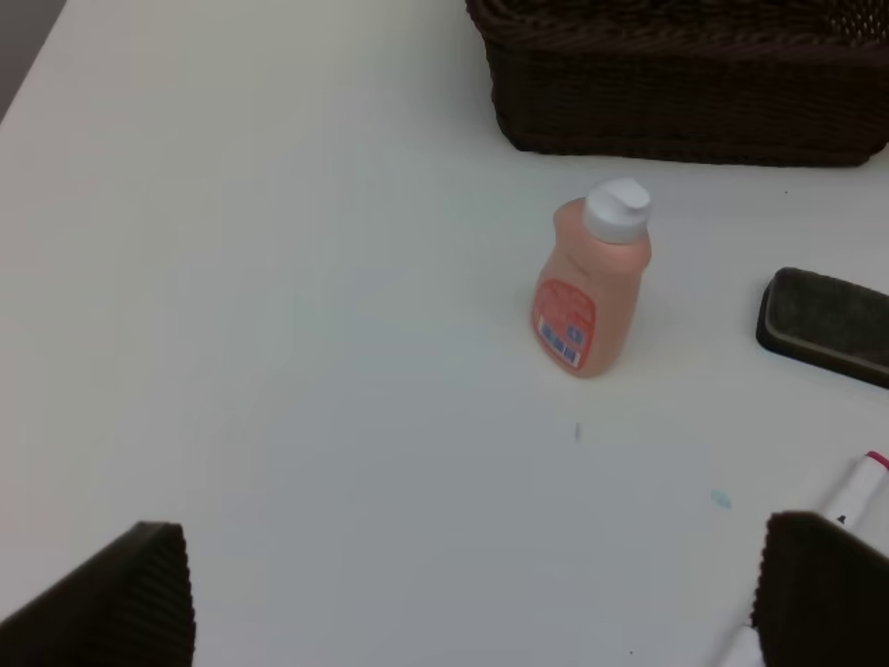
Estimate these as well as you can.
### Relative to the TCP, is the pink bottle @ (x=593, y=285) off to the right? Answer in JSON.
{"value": true}

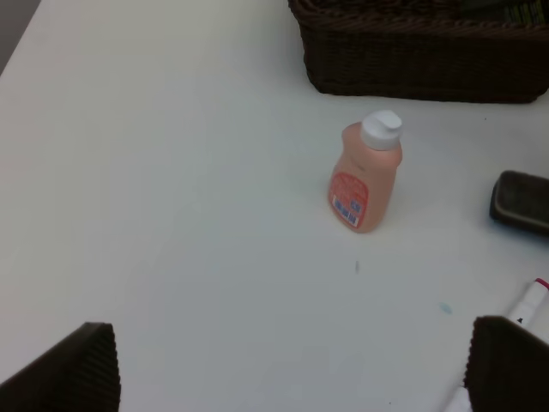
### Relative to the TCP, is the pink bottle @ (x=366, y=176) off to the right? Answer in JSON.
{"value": true}

